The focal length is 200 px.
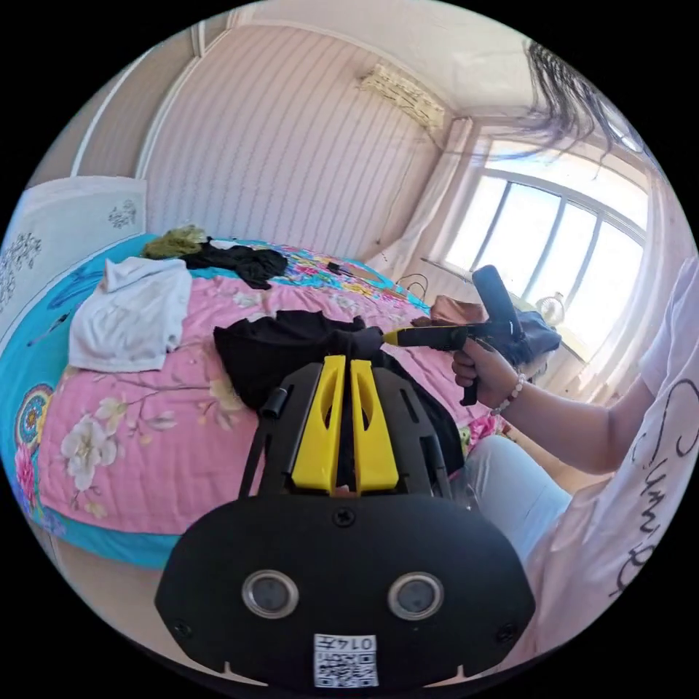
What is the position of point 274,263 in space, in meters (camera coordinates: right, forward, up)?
(-0.441, 1.037, 0.521)

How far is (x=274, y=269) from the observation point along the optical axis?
1.01m

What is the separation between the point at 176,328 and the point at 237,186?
5.843ft

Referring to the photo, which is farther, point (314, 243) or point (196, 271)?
point (314, 243)

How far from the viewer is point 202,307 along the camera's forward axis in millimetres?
512

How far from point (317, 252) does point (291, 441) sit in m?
2.16

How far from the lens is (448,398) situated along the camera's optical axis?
570 mm

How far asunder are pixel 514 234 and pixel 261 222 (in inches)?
97.26

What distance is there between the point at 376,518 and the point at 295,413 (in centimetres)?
5.1

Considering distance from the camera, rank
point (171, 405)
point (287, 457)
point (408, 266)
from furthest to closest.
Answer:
1. point (408, 266)
2. point (171, 405)
3. point (287, 457)

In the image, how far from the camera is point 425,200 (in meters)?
1.81

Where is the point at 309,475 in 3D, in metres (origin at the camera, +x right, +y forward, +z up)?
(-0.014, 0.061, -0.040)

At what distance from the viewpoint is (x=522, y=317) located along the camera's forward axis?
0.75m

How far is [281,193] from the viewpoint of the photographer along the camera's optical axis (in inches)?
57.52

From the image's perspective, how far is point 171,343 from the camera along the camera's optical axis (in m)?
0.34

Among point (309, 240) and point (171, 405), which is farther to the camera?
point (309, 240)

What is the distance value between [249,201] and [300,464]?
7.037 feet

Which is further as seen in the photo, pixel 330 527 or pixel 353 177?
pixel 353 177

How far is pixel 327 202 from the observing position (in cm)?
168.4

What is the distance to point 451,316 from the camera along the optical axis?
87.2 cm

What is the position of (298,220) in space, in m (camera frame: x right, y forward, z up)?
(-0.520, 1.696, 1.316)

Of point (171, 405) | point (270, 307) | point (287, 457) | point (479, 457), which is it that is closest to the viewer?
point (287, 457)

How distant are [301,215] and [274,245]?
0.41 metres
